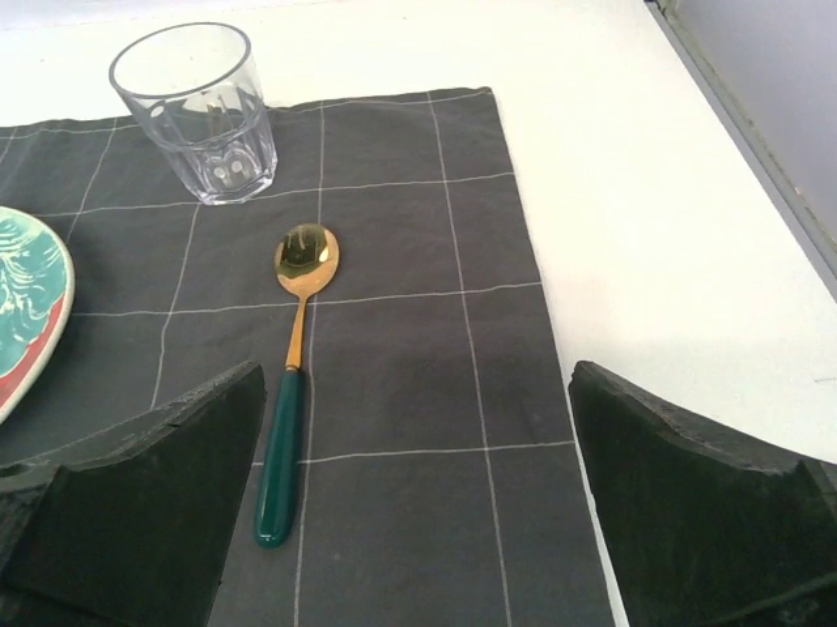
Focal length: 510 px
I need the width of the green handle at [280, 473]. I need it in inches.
0.6
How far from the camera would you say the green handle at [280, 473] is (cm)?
23.9
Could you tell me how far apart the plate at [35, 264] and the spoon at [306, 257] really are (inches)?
6.6
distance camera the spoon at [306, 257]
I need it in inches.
11.8
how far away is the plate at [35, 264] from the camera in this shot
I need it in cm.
30.7
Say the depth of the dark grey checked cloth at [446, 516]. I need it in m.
0.229
